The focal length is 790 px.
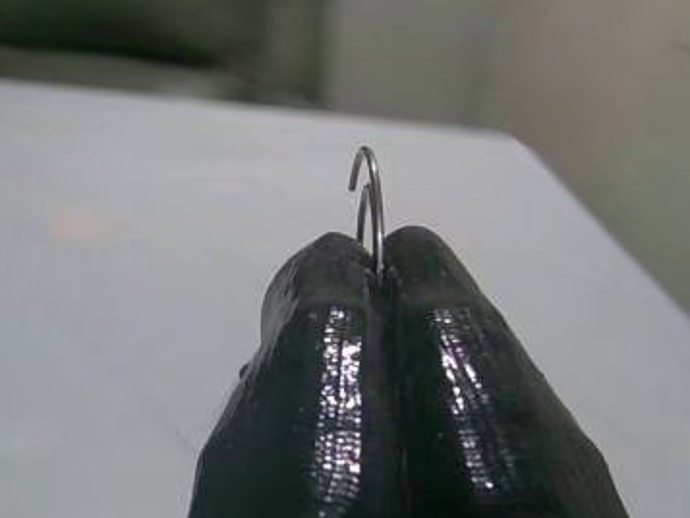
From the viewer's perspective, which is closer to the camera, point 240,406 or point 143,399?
point 240,406

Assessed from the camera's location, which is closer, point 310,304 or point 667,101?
point 310,304

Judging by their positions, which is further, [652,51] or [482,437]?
[652,51]

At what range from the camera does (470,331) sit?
0.072 metres

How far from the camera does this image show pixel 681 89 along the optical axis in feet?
3.002

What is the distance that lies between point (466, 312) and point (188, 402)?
0.256 metres

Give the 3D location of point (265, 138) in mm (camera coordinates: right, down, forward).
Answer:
(-82, -124, 797)

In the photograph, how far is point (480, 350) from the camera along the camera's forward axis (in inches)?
2.77

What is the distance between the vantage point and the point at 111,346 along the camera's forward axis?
0.343 metres

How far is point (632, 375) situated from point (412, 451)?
1.155 ft

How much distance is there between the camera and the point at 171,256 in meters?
0.438

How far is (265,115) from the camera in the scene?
2.793ft

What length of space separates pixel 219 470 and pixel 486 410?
0.073 feet

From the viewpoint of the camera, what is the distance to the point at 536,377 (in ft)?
0.230

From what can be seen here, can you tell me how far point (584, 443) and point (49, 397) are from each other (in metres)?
0.276

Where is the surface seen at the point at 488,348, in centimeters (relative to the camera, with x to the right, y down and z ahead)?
(1.2, 0.8, 7.0)

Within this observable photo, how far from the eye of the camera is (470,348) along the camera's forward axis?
70mm
